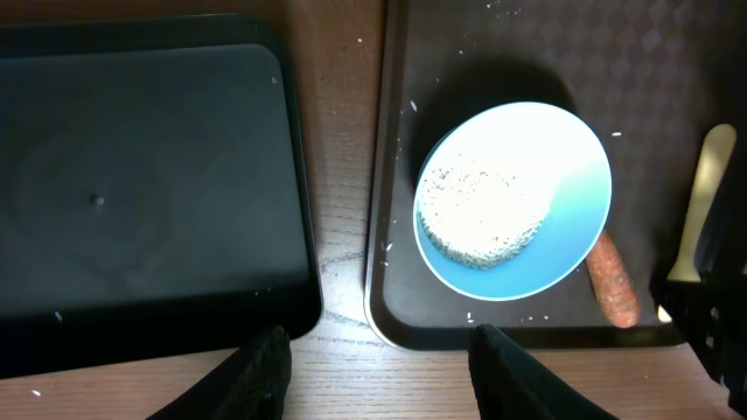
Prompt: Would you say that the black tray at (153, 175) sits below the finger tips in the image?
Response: No.

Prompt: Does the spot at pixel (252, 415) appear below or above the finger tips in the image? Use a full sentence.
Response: The spot at pixel (252, 415) appears below the finger tips in the image.

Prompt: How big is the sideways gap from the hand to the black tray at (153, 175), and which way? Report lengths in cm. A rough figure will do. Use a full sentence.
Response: The side offset from the fingertips to the black tray at (153, 175) works out to 14 cm to the left.

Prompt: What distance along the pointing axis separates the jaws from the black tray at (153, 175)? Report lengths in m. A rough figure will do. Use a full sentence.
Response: The black tray at (153, 175) lies ahead of the gripper tips, along the gripper axis, by 0.15 m.

